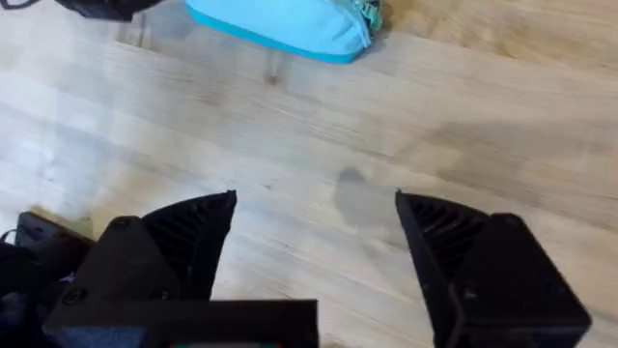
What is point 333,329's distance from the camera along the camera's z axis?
42.8 centimetres

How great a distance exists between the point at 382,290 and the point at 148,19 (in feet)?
1.494

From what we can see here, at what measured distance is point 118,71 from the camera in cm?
48.7

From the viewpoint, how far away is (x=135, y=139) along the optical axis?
48.7 cm

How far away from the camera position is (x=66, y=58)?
1.676 ft

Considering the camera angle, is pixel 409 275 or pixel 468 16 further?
pixel 409 275

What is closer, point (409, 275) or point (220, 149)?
point (409, 275)

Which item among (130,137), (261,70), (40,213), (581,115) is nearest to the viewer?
(581,115)

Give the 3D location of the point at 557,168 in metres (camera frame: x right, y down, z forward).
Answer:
(0.243, 0.000, 0.351)

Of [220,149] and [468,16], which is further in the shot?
[220,149]

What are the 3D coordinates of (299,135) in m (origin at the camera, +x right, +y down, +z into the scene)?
(-0.016, -0.039, 0.421)

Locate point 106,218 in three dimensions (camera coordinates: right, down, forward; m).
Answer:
(-0.299, 0.073, 0.512)

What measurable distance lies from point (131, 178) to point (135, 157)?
31 mm

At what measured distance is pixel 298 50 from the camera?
39.4 centimetres

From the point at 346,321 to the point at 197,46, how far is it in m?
0.388

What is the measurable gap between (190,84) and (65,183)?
260 mm

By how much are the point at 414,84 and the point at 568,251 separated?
0.229m

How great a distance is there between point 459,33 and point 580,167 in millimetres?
179

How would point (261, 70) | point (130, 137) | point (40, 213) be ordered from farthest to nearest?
point (40, 213), point (130, 137), point (261, 70)

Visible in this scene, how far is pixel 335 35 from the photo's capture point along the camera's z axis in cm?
34.7

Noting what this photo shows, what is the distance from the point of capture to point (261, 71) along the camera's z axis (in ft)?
1.409

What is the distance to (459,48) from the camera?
0.367m

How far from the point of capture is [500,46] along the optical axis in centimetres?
35.7
